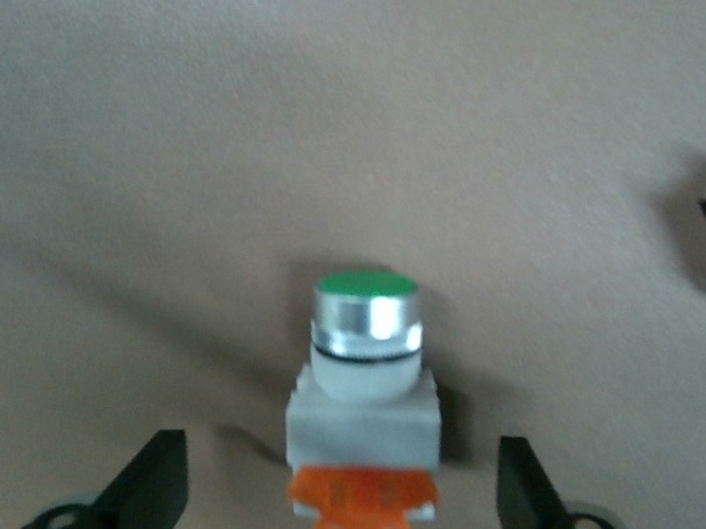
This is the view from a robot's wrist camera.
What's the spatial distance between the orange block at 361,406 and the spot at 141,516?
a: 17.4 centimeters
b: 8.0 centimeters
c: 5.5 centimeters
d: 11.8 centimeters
c
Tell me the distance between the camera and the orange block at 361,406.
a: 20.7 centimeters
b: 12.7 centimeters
b
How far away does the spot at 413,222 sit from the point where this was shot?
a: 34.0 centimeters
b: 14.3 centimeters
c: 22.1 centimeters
b
